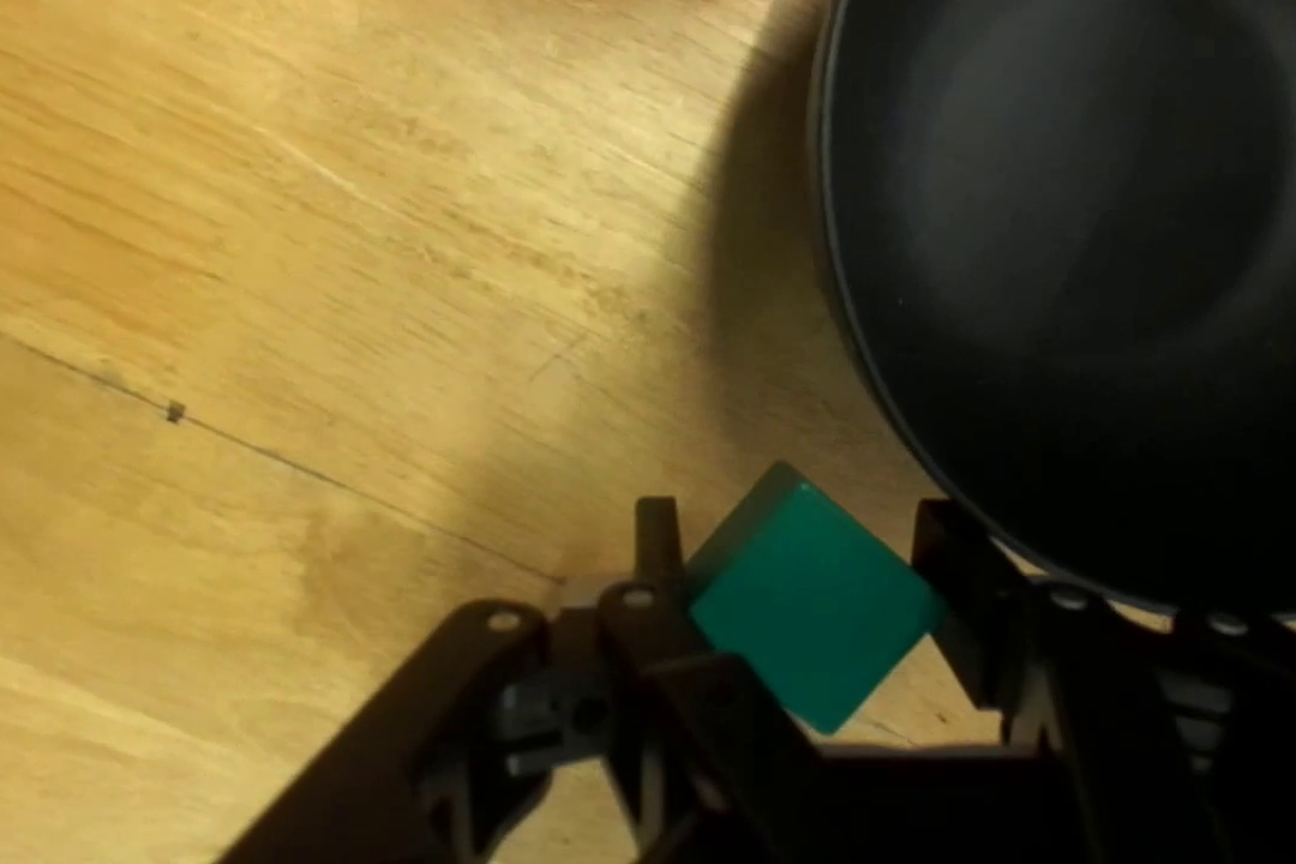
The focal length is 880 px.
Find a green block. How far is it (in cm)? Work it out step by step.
Position in the image: (811, 604)
Endpoints: (720, 526), (887, 672)
Span in the image = sqrt((887 - 720)^2 + (672 - 526)^2) = 222 px
True span ≈ 3.9 cm
Distance = focal length * true span / span in the image = 880 * 3.9 / 222 = 15.5 cm
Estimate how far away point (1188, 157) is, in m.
0.201
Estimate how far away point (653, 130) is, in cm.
20.6
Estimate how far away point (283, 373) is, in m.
0.215
